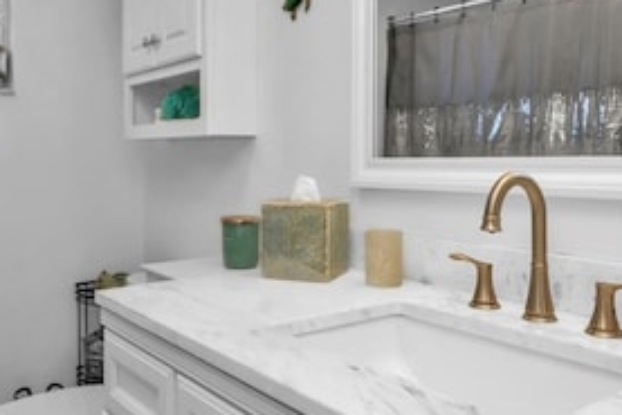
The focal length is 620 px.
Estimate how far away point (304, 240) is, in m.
1.397
